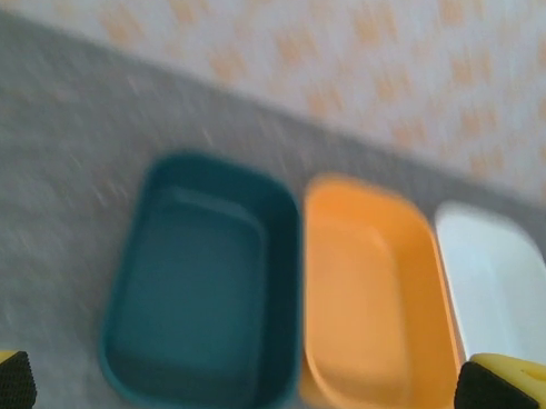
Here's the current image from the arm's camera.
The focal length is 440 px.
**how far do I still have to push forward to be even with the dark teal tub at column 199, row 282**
11.5 in

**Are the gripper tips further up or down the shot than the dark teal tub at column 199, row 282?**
down

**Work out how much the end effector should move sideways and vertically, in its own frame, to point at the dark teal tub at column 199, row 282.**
1.8 in left / 7.2 in down

